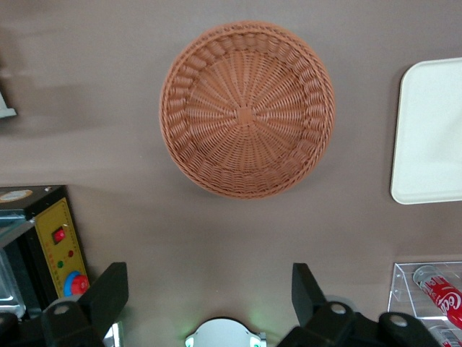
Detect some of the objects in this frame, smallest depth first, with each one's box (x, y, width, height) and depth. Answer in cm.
- round wicker basket: [160, 21, 175, 178]; 50.5 cm
- black and yellow machine: [0, 185, 89, 134]; 51.3 cm
- white rectangular tray: [0, 93, 17, 25]; 51.8 cm
- white rectangular tray: [391, 58, 71, 147]; 54.0 cm
- red soda bottle: [413, 265, 49, 64]; 58.8 cm
- clear plastic bin: [388, 262, 74, 78]; 64.3 cm

